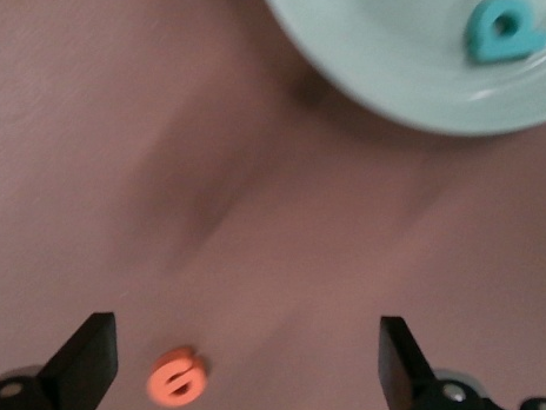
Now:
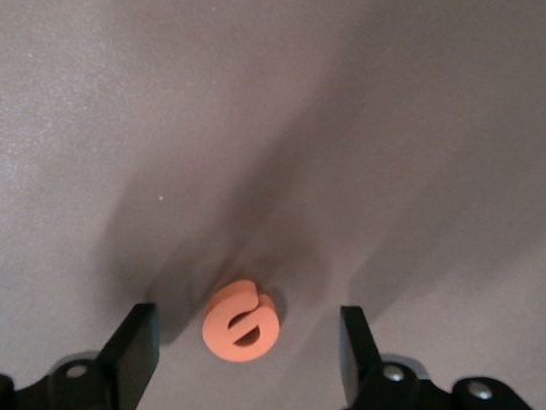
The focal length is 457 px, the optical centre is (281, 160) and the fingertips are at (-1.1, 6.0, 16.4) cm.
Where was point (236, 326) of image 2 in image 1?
[172, 382]
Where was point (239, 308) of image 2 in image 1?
[176, 369]
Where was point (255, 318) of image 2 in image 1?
[188, 376]
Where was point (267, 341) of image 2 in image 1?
[195, 392]
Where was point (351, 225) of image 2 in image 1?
[260, 313]
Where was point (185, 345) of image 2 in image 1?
[133, 394]
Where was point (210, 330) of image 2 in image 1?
[152, 385]
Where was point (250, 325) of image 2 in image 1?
[183, 381]
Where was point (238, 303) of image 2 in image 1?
[176, 366]
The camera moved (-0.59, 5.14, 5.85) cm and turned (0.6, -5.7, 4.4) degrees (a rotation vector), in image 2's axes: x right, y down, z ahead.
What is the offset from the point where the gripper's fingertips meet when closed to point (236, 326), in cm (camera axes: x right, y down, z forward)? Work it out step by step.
In image 1: (172, 382)
Lens distortion: small
Corrected for the turn = (172, 382) rotated by (-0.6, 5.7, -4.4) degrees = (236, 390)
Disparity in y = 390 - 326 = 64 px
Pixels from centre = 390 - 160 = 230 px
Depth = (focal length * move down - pixels from centre * move ahead) / disparity = (457 * 5.14 - 230 * 5.85) / 64 = (2348.98 - 1345.5) / 64 = 1003.48 / 64 = 15.7 cm
Right of the camera = (x - centre x) * depth / focal length = (236 - 281) * 15.7 / 457 = -1.5 cm
Down from the camera = (y - centre y) * depth / focal length = (326 - 160) * 15.7 / 457 = 5.7 cm
Offset = (right, down, depth) - fingertips = (-1.5, 5.7, 15.7) - (-1.1, 6.0, 16.4) = (-0.4, -0.3, -0.7) cm
Would closing now pinch that exact spot? yes
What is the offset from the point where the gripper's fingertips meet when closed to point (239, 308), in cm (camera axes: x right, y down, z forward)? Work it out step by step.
In image 1: (176, 369)
Lens distortion: small
Corrected for the turn = (176, 369) rotated by (-0.6, 5.7, -4.4) degrees = (239, 377)
Disparity in y = 377 - 308 = 69 px
Pixels from centre = 377 - 160 = 217 px
Depth = (focal length * move down - pixels from centre * move ahead) / disparity = (457 * 5.14 - 217 * 5.85) / 69 = (2348.98 - 1269.45) / 69 = 1079.53 / 69 = 15.6 cm
Right of the camera = (x - centre x) * depth / focal length = (239 - 281) * 15.6 / 457 = -1.4 cm
Down from the camera = (y - centre y) * depth / focal length = (308 - 160) * 15.6 / 457 = 5.1 cm
Offset = (right, down, depth) - fingertips = (-1.4, 5.1, 15.6) - (-1.1, 6.0, 16.4) = (-0.3, -0.9, -0.8) cm
Would closing now pinch that exact spot? yes
